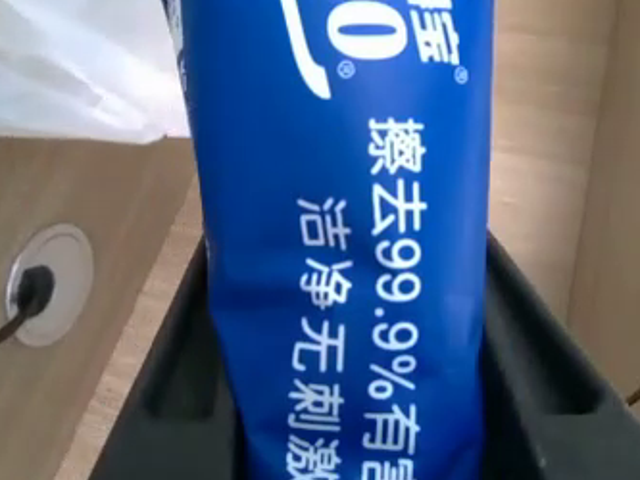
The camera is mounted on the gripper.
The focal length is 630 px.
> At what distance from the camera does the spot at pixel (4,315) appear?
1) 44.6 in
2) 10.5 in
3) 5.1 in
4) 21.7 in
2
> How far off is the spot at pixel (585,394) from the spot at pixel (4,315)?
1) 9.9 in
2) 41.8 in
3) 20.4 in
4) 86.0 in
1
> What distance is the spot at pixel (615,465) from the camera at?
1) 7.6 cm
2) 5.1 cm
1
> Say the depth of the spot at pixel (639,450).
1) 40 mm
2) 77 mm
2
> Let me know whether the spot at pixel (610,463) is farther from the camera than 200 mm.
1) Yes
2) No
2
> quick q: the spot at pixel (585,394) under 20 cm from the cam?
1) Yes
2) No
1
